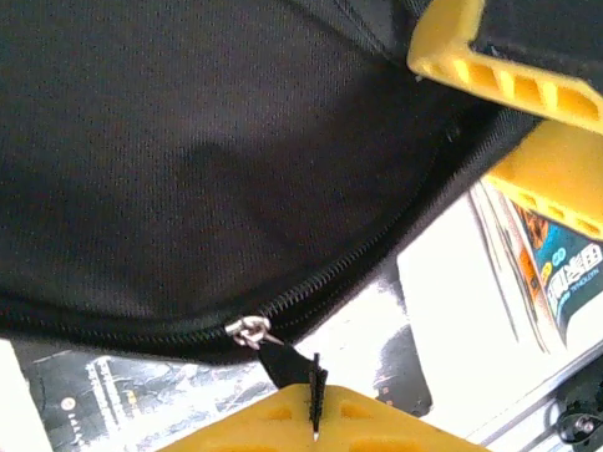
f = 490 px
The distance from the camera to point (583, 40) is 9.1 cm.
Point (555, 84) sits 9.9 cm from the camera.
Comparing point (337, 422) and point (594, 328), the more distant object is point (594, 328).
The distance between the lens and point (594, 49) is 8.9 cm.
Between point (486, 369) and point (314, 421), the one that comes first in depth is point (314, 421).
